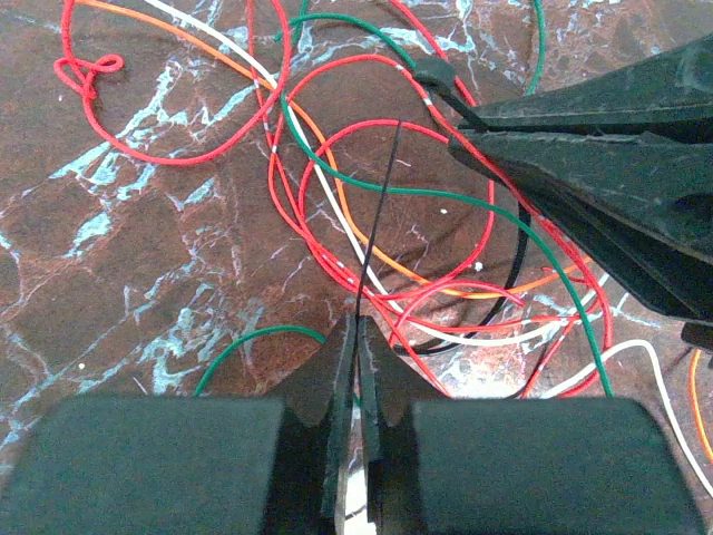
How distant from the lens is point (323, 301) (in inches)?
5.95

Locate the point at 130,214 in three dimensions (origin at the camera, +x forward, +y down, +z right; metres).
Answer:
(0.141, -0.018, -0.074)

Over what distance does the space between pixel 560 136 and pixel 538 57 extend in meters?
0.10

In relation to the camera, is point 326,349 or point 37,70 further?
point 37,70

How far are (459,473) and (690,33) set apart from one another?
0.25 m

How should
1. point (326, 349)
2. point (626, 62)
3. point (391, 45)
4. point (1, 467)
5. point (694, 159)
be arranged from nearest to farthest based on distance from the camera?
point (694, 159) < point (326, 349) < point (1, 467) < point (391, 45) < point (626, 62)

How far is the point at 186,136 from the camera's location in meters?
0.15

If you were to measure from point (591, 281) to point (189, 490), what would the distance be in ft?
0.47

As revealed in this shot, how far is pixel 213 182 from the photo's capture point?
14.7 centimetres

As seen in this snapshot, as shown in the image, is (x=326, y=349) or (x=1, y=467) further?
(x=1, y=467)

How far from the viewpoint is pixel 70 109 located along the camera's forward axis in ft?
0.46

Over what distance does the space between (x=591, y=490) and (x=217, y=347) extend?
0.13m

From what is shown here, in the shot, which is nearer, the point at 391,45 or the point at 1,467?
the point at 1,467

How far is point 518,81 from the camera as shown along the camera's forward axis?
174 millimetres

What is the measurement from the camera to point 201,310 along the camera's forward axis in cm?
14.3

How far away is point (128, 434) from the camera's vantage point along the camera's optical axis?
1.23 inches

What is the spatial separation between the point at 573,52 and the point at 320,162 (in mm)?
120

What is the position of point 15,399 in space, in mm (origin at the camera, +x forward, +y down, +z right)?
(130, 39, -103)

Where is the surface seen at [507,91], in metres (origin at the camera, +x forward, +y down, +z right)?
(0.173, -0.071, 0.060)

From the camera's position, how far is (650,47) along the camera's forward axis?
190mm

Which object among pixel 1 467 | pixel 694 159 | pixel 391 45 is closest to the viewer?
pixel 694 159

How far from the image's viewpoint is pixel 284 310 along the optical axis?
5.83 inches

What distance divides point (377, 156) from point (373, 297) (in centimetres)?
5.1
